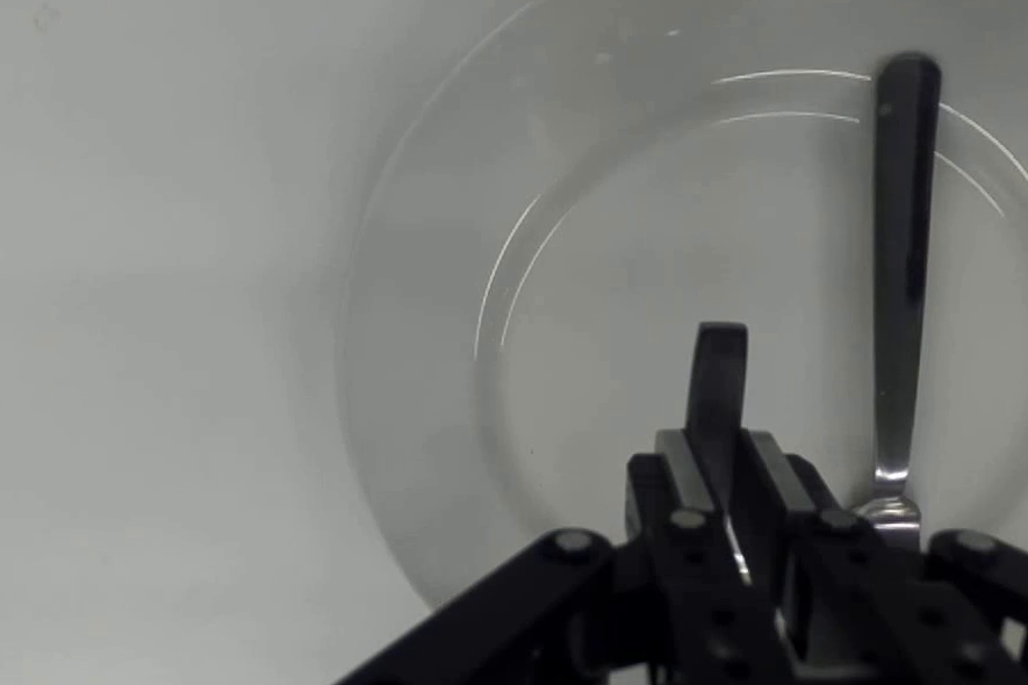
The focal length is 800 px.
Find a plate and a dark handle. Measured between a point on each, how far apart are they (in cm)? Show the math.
Plate: pixel (625, 187), depth ~ 22.7 cm
Dark handle: pixel (910, 83), depth ~ 20.0 cm
Difference in the image plane ~ 7.2 cm
Depth difference = 22.7 - 20.0 = 2.7 cm
Straight-line distance = sqrt(difference in the image plane**2 + depth difference**2) = sqrt(7.2**2 + 2.7**2) = 7.7 cm
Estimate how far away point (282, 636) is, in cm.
30.1
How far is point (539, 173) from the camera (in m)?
0.22
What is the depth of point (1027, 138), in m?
0.21
